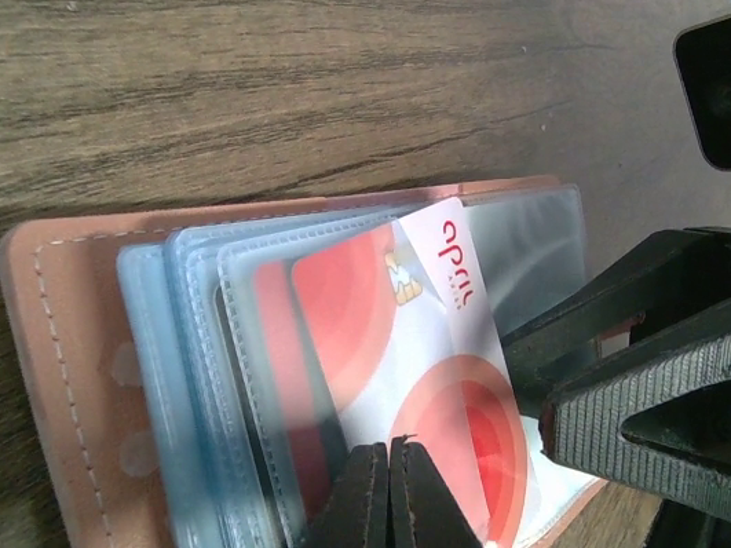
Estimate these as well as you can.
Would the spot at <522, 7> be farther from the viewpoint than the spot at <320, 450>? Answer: Yes.
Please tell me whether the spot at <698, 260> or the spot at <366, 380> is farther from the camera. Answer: The spot at <698, 260>.
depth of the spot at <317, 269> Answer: 9.3 centimeters.
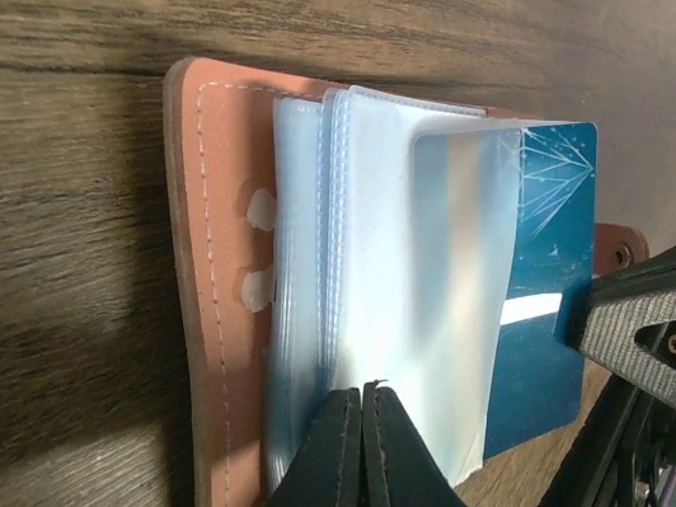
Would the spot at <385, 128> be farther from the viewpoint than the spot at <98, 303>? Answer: Yes.
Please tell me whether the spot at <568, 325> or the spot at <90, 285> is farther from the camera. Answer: The spot at <568, 325>.
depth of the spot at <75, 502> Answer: 6.9 centimeters.
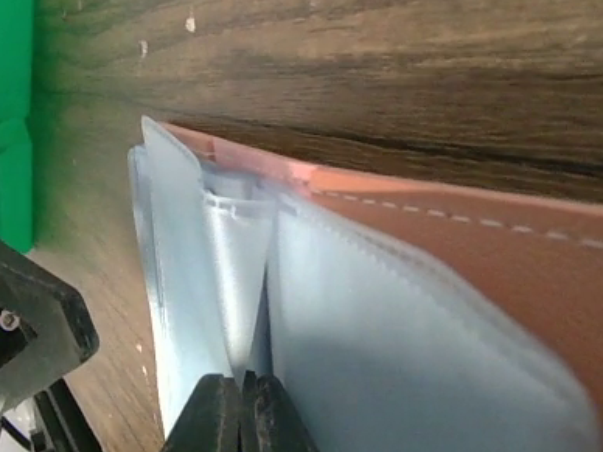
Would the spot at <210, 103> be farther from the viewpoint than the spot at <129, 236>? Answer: No.
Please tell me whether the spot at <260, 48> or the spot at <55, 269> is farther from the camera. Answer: The spot at <55, 269>.
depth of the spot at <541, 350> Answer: 6.7 centimeters.
